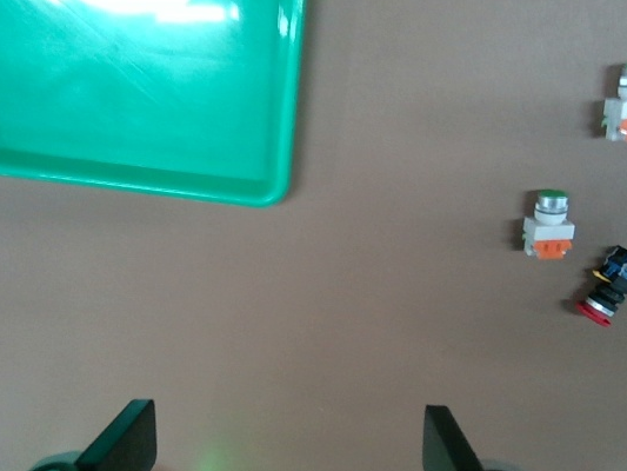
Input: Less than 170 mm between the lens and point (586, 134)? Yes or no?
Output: no
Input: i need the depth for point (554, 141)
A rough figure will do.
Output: 427 mm
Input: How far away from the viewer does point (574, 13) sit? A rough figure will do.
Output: 388 mm
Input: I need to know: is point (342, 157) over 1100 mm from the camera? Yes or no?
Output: no
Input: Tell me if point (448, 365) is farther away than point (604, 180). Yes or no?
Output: yes
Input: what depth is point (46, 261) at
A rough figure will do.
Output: 505 mm
